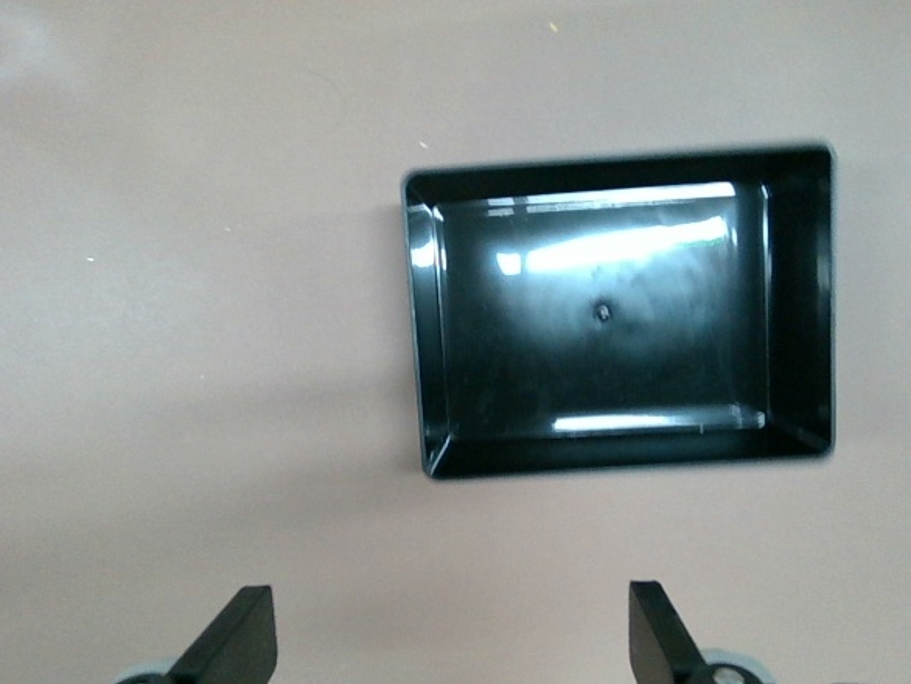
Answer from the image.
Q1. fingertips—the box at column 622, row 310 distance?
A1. ~42.9 cm.

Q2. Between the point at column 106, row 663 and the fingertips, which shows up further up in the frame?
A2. The fingertips.

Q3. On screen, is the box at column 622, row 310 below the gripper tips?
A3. No.

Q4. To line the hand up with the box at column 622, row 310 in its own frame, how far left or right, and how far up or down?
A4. 13.5 cm to the right / 7.4 cm up.

